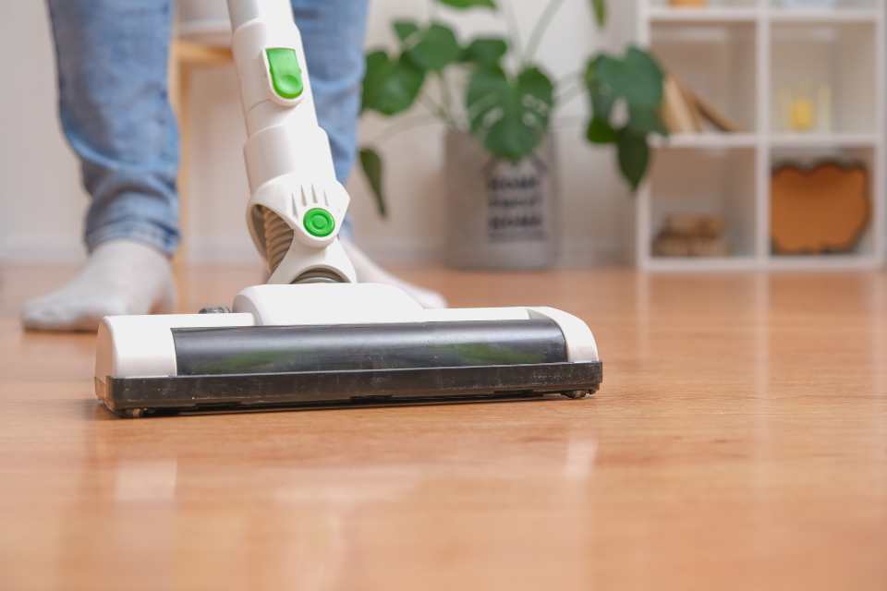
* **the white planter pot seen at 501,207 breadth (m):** 0.2
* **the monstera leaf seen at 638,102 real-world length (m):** 0.2
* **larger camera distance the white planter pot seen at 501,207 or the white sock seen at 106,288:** white planter pot
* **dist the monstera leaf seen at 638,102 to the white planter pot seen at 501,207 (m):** 0.3
